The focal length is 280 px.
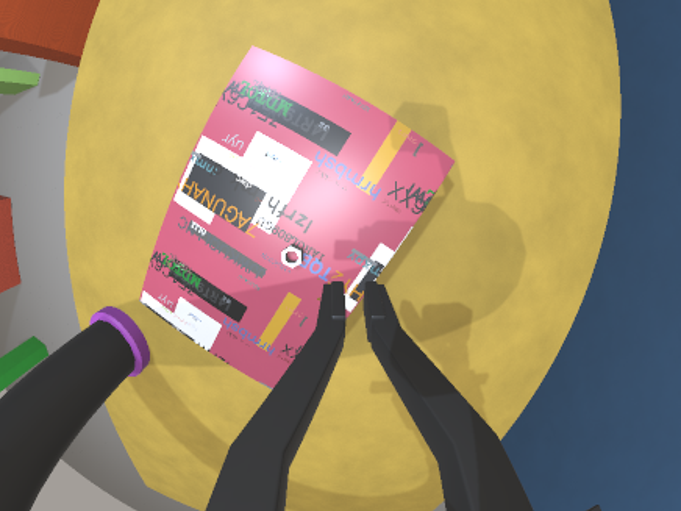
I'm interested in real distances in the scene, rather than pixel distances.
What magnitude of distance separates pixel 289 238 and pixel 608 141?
1.039 feet

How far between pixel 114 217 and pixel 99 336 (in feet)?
0.411

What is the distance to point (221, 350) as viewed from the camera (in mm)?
212

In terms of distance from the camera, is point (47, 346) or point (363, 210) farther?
point (47, 346)

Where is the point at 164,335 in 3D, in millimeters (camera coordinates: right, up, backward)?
(-185, -86, -253)

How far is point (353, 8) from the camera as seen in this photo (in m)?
0.163

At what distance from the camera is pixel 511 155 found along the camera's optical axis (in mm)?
190

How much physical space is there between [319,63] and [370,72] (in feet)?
0.129

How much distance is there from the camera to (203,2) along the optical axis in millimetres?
159

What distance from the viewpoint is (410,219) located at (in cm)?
17.6

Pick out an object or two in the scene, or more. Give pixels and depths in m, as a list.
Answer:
- book (278,196): 0.175 m
- nut (289,261): 0.182 m

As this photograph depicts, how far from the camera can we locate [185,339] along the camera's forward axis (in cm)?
25.2

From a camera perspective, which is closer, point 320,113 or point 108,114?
point 320,113

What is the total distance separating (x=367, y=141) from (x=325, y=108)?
0.109 feet

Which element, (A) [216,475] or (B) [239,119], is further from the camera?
(A) [216,475]

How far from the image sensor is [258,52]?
0.484ft

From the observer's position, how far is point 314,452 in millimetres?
292

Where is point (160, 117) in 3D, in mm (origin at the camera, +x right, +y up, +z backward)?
(-155, 120, -191)
